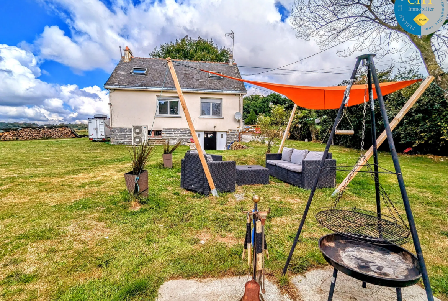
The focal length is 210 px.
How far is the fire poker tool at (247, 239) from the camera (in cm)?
143.8
